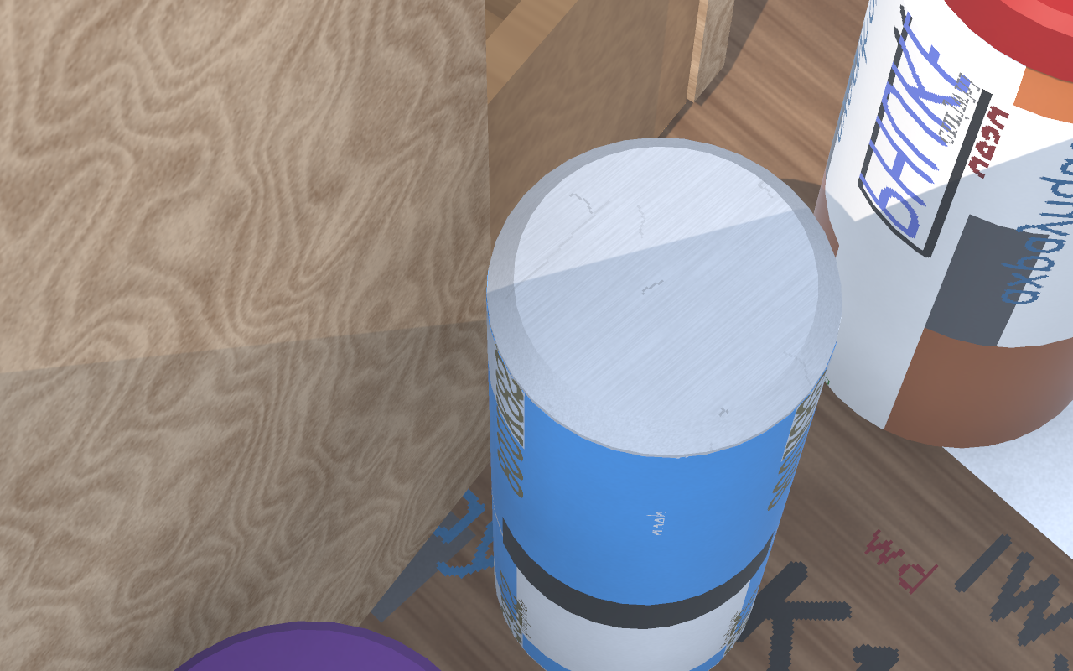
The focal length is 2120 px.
The distance from the camera to the can at (650, 398) comes out to 12.0 inches.
A straight line from the point at (115, 435) to the can at (650, 398) would be 3.1 inches long.
In this image, the depth of the point at (987, 182) is roughly 13.7 inches.
The 3D distance between the point at (1004, 408) and the point at (80, 277) comes to 9.3 inches.
The depth of the point at (80, 277) is 9.4 inches.
The depth of the point at (115, 435) is 10.7 inches.
